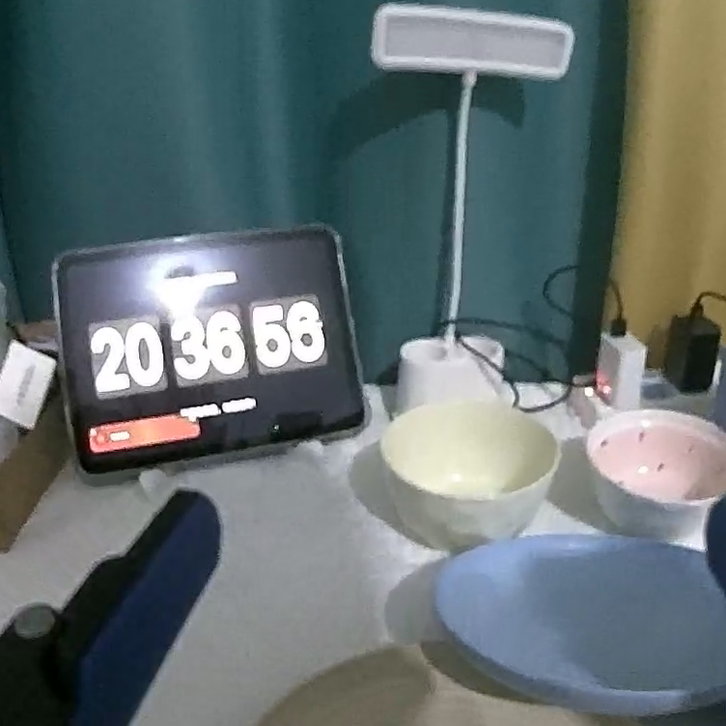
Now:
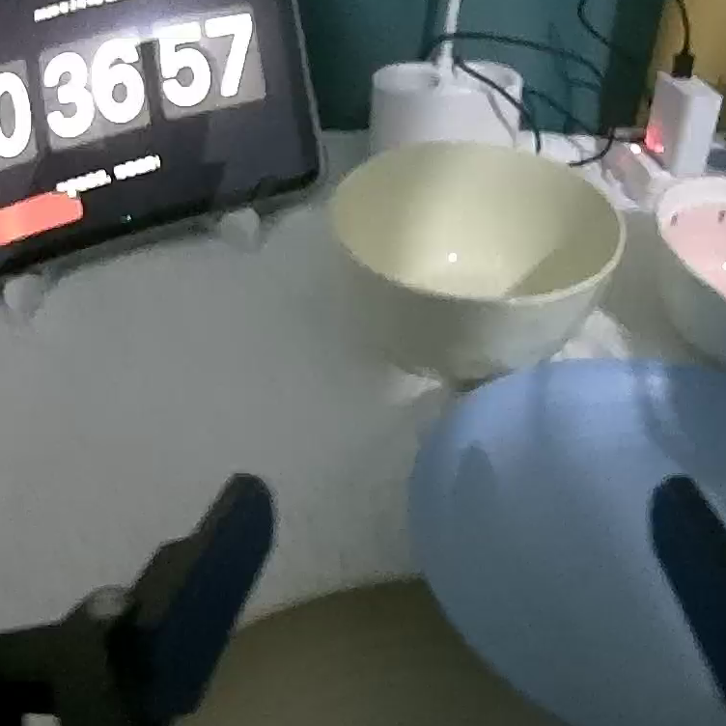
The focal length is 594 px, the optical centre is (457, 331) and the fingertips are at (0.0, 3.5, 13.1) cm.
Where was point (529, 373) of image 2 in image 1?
[502, 543]
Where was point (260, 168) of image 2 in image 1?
[322, 411]
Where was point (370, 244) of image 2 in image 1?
[399, 464]
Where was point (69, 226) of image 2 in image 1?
[189, 441]
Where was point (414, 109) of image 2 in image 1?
[429, 374]
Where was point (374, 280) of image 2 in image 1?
[407, 486]
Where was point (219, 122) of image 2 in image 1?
[296, 378]
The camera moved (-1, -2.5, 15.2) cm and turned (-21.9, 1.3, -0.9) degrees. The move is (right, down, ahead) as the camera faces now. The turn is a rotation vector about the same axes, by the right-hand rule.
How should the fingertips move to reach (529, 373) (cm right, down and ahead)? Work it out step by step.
In image 1: (502, 543)
Lens distortion: too large to triangulate
Depth by eye ≈ 21.7 cm
Right of the camera = (x - centre x) * depth / focal length = (529 - 457) * 21.7 / 594 = 2.6 cm
Down from the camera = (y - centre y) * depth / focal length = (373 - 331) * 21.7 / 594 = 1.5 cm
From the fingertips = (right, down, depth) - fingertips = (2.6, 1.5, 21.7) - (0.0, 3.5, 13.1) = (2.6, -2.0, 8.6) cm
Between the fingers? no
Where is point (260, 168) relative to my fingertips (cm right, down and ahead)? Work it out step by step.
In image 1: (322, 411)
Lens distortion: too large to triangulate
Depth by eye ≈ 30.9 cm
Right of the camera ≈ -11.0 cm
Down from the camera ≈ -9.1 cm
From the fingertips = (right, down, depth) - fingertips = (-11.0, -9.1, 30.9) - (0.0, 3.5, 13.1) = (-11.0, -12.6, 17.8) cm
Between the fingers? no
